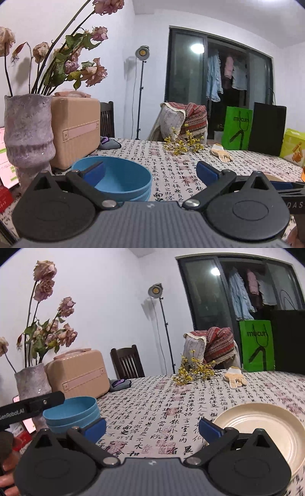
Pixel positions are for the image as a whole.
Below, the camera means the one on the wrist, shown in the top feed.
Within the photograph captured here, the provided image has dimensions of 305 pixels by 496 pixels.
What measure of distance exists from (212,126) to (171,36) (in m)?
2.333

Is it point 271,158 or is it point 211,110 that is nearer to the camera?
point 271,158

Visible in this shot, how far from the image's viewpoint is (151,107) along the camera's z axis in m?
2.126

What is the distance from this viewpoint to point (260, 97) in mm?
2278

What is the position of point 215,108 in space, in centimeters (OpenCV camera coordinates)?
(150.9, -43.9, 313.9)

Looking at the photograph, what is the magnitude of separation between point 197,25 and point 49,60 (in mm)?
2520

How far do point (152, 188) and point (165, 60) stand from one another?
2.089m

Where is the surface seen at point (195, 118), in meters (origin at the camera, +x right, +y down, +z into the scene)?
(0.431, -0.082, 1.356)

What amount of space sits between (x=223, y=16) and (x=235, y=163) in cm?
285.2

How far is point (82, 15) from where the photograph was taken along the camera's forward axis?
0.583m

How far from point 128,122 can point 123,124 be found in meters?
0.075

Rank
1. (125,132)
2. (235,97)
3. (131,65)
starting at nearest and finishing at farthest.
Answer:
(131,65) < (125,132) < (235,97)

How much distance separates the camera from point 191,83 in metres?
2.264

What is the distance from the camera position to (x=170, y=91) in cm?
227.0

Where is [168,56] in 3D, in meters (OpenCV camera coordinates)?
(0.288, -1.169, 2.168)

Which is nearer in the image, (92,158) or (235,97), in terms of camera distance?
(92,158)

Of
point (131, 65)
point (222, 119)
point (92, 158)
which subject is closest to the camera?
point (92, 158)

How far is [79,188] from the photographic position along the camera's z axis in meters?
0.070

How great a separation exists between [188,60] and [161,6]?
117.7 centimetres

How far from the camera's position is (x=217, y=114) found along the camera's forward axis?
321.2cm

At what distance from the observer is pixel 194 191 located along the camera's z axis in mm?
369

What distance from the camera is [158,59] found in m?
2.058

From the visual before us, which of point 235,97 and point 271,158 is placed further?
point 235,97
